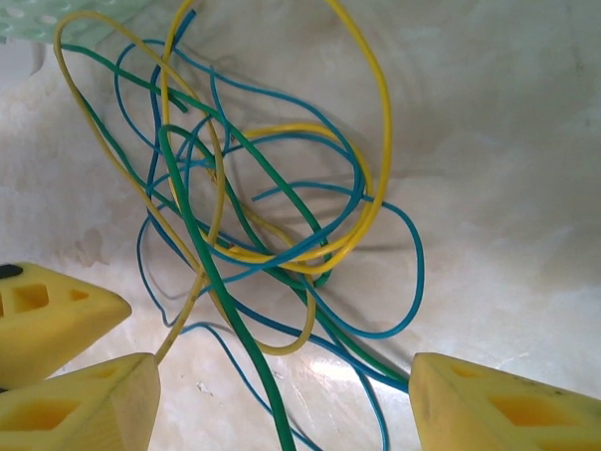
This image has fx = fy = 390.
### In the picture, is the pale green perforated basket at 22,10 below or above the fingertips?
above

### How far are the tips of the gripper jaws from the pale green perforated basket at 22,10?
approximately 20.1 cm

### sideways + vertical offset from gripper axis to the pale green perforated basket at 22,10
left: 12.1 cm / up: 8.4 cm

